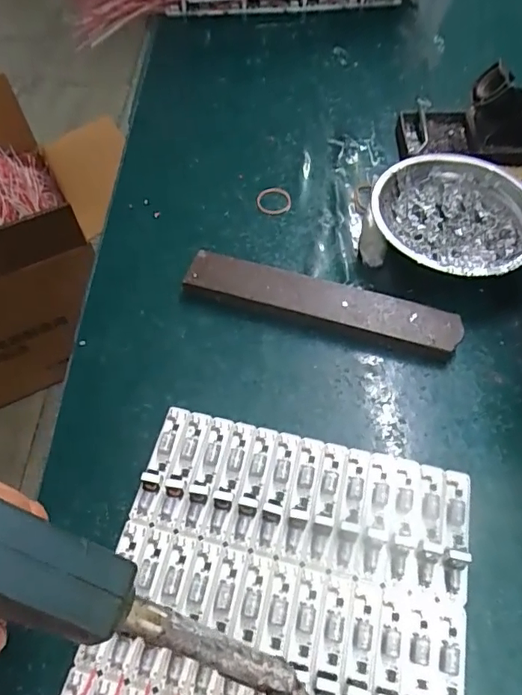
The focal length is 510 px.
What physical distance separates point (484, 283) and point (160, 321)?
250 mm

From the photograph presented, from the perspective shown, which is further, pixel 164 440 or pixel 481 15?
pixel 481 15

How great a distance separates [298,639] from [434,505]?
10.8 cm

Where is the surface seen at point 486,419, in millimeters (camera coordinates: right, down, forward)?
(148, 47, 333)

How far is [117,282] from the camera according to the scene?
0.41m

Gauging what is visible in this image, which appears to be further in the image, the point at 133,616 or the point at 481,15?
the point at 481,15

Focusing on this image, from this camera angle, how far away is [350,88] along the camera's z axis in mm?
549

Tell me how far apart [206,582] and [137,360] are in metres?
0.16

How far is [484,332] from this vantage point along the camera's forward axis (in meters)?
0.37

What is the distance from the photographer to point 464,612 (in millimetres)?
272

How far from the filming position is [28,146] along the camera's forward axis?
1055mm

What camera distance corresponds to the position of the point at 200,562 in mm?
289

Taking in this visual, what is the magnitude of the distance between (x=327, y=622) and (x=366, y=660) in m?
0.03

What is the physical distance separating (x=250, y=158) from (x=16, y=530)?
0.40m

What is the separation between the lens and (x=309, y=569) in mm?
286

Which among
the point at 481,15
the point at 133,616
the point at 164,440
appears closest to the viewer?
the point at 133,616

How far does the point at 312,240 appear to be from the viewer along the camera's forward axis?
16.76 inches

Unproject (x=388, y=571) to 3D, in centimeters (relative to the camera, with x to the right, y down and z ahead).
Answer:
(7.1, 12.4, 28.2)

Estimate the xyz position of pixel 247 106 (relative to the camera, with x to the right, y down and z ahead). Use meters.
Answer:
(-0.014, -0.258, 0.543)

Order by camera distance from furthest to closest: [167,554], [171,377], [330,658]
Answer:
[171,377] → [167,554] → [330,658]

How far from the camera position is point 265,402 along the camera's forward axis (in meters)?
0.35

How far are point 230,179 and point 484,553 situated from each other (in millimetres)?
356
